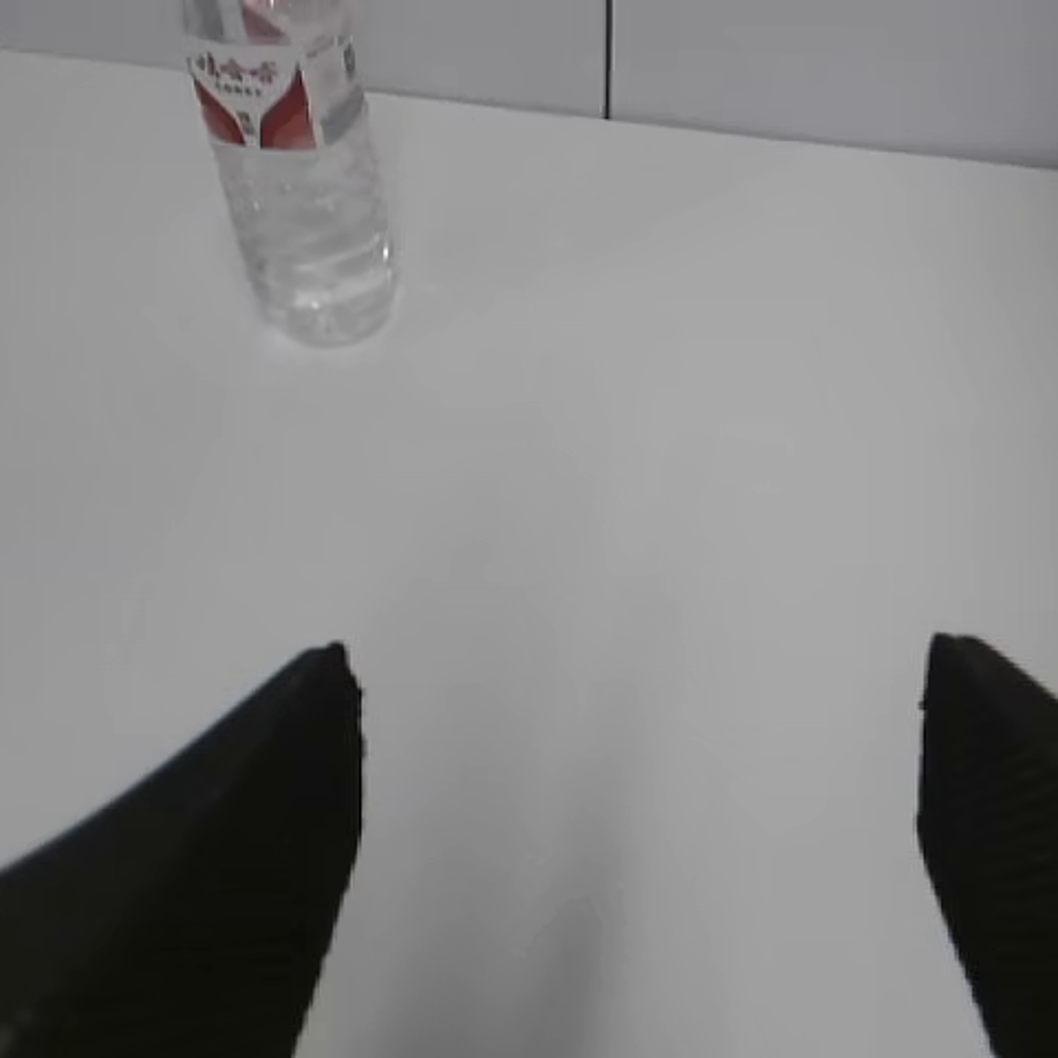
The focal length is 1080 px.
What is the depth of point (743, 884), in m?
0.370
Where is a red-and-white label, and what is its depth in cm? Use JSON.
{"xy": [270, 98], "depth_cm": 43.7}
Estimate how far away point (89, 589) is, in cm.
42.3
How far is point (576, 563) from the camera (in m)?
0.450
